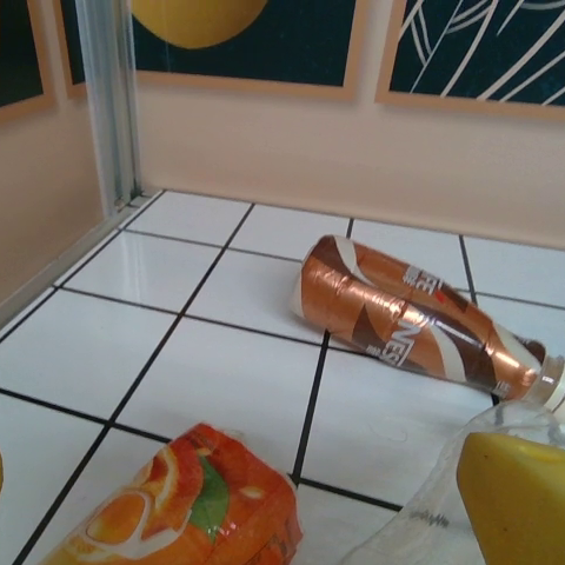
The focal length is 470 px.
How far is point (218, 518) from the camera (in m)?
0.143
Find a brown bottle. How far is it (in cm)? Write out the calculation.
Location: (401, 331)
Edges: (429, 376), (463, 297)
Apparent span = √((463 - 429)² + (376 - 297)²) = 86 px
Actual span ≈ 4.9 cm
Distance from the camera = focal length × actual span / apparent span = 470 × 4.9 / 86 = 26.8 cm
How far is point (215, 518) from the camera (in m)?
0.143
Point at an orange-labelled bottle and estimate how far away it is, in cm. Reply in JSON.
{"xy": [191, 512], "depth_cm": 14.3}
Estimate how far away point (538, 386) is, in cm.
24.1
